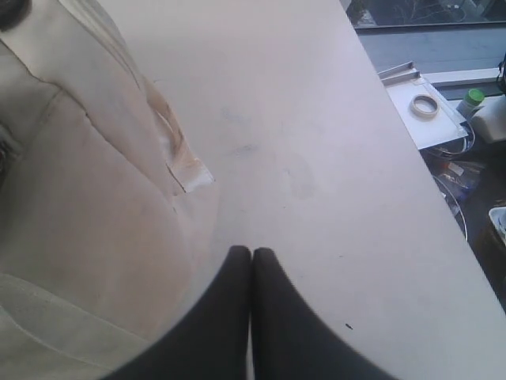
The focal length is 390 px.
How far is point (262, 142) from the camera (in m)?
0.419
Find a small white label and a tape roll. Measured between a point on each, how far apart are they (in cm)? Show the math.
Small white label: pixel (452, 166), depth ≈ 129.9 cm
Tape roll: pixel (428, 99), depth ≈ 139.2 cm
Gap in the image plane ≈ 24.3 cm
Depth gap = 139.2 - 129.9 = 9.3 cm
Straight-line distance = √(gap in the image plane² + depth gap²) = √(24.3² + 9.3²) = 26.0 cm
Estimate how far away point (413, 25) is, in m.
1.755
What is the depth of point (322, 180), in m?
0.400
